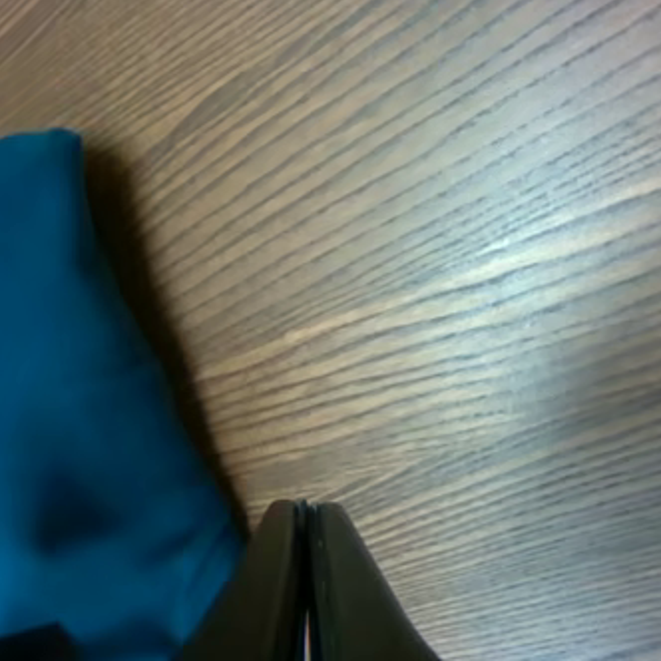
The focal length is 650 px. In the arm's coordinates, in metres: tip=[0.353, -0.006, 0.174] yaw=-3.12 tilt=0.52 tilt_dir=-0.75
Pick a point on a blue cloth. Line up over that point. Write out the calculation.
Blue cloth: pixel (60, 508)
Going straight down, the gripper lands at: (478, 353)
Offset right in the picture ≈ -0.175 m
Offset up in the picture ≈ -0.074 m
Picture right, in the arm's axes = (cos(yaw), sin(yaw)) = (cos(-3.12), sin(-3.12)) = (-1.000, -0.022)
Picture up, in the arm's axes = (-sin(yaw), cos(yaw)) = (0.022, -1.000)
Move = offset right * picture right + offset up * picture up = -0.175 * (-1.000, -0.022) + (-0.074) * (0.022, -1.000) = (0.173, 0.078) m
New position = tip + move = (0.353, -0.006) + (0.173, 0.078) = (0.526, 0.072) m
Length of the move = sqrt(0.173^2 + 0.078^2) = 0.190 m
Already lined up (within 0.02 m)? 0.190 >= 0.02, so no
